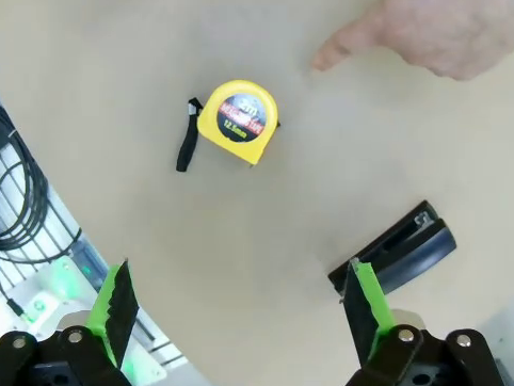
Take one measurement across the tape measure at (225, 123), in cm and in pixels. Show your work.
Real size ≈ 7.4 cm
Opposite edges: (189, 127), (277, 119)
Apparent size = √((277 - 189)² + (127 - 119)²) = 88 px
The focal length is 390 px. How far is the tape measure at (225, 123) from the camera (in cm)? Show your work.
Distance = focal length · real size / apparent size = 390 · 7.4 / 88 = 32.8 cm
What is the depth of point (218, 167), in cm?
33.1
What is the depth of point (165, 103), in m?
0.323
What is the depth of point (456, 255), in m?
0.348
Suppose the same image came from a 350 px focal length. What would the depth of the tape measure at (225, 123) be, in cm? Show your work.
Distance = focal length · real size / apparent size = 350 · 7.4 / 88 = 29.4 cm
